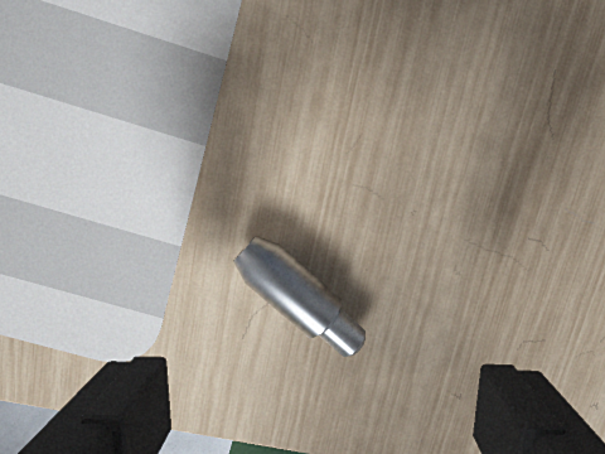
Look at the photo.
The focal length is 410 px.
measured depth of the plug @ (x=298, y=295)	117 mm
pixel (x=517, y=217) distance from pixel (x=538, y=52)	49 mm
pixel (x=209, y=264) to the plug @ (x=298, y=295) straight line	33 mm
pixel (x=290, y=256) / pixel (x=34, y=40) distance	96 mm
